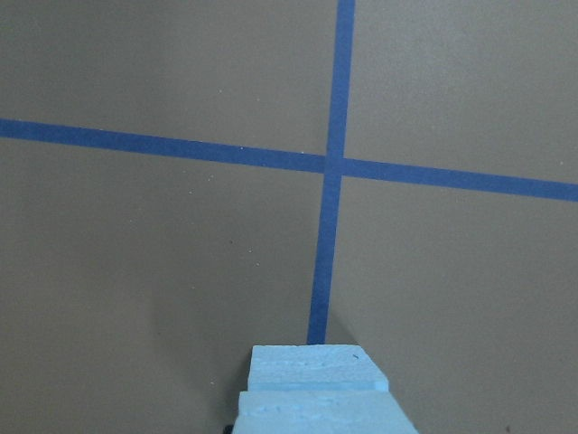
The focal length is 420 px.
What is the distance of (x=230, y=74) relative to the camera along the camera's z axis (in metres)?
0.233

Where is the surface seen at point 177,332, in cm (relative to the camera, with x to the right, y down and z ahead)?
(-6.0, 6.1, 22.6)

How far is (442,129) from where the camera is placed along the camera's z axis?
23.8cm

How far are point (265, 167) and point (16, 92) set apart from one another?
140 millimetres

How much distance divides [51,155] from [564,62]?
0.968 feet

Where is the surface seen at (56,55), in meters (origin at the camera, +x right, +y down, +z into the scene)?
(-0.127, -0.089, 0.228)

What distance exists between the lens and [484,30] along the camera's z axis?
241 millimetres

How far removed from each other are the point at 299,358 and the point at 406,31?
0.620ft

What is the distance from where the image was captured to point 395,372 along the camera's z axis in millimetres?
232

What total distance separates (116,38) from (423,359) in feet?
0.803

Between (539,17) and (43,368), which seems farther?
(539,17)

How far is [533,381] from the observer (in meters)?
0.236

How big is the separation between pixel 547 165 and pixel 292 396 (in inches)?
7.74

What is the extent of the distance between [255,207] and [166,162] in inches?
2.13

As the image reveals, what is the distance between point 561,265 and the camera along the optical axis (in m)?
0.239

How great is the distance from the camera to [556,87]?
24.2 centimetres

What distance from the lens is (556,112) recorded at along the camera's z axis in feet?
0.793

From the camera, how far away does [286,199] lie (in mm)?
232

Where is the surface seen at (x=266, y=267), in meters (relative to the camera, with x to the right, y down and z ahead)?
(-0.012, 0.027, 0.230)
